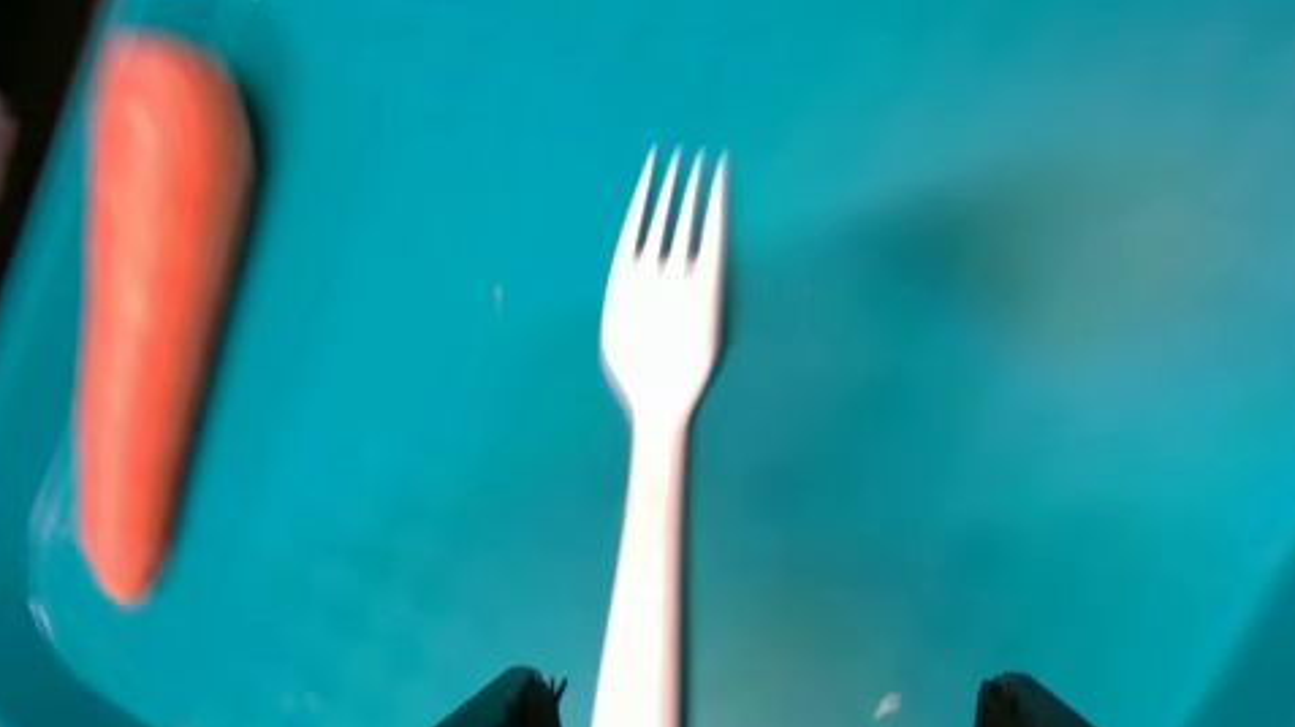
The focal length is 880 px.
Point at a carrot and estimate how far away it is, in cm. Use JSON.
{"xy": [169, 158], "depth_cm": 18.8}
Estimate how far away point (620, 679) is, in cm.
20.0
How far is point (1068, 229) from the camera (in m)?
0.18
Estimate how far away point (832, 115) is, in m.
0.18
